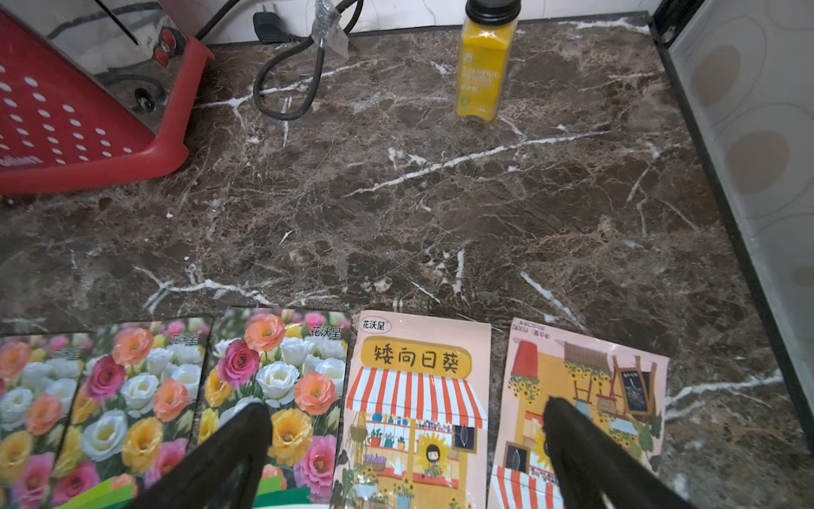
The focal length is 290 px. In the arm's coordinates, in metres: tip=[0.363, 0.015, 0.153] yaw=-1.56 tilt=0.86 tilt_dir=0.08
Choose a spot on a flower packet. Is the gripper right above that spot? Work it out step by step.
Flower packet: at (278, 356)
Where the gripper would land: (421, 395)
Gap right in the picture ≈ -0.122 m
Gap up in the picture ≈ 0.026 m
Picture right, in the arm's axes = (cos(yaw), sin(yaw)) = (cos(-1.56), sin(-1.56)) = (0.011, -1.000)
Picture up, in the arm's axes = (-sin(yaw), cos(yaw)) = (1.000, 0.011)
Move = gap right · picture right + gap up · picture up = -0.122 · (0.011, -1.000) + 0.026 · (1.000, 0.011) = (0.025, 0.122) m
Goal = tip + move = (0.363, 0.015) + (0.025, 0.122) = (0.388, 0.137) m
Distance to move = √(0.025² + 0.122²) = 0.125 m
Lined up (within 0.02 m)? 0.125 ≥ 0.02, so no
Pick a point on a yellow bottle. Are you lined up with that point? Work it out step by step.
Yellow bottle: at (490, 23)
Where the gripper would land: (421, 395)
Gap right in the picture ≈ 0.061 m
Gap up in the picture ≈ 0.248 m
Picture right, in the arm's axes = (cos(yaw), sin(yaw)) = (cos(-1.56), sin(-1.56)) = (0.011, -1.000)
Picture up, in the arm's axes = (-sin(yaw), cos(yaw)) = (1.000, 0.011)
Move = gap right · picture right + gap up · picture up = 0.061 · (0.011, -1.000) + 0.248 · (1.000, 0.011) = (0.249, -0.058) m
Goal = tip + move = (0.363, 0.015) + (0.249, -0.058) = (0.612, -0.043) m
Distance to move = √(0.249² + (-0.058)²) = 0.256 m
Lined up (within 0.02 m)? 0.256 ≥ 0.02, so no
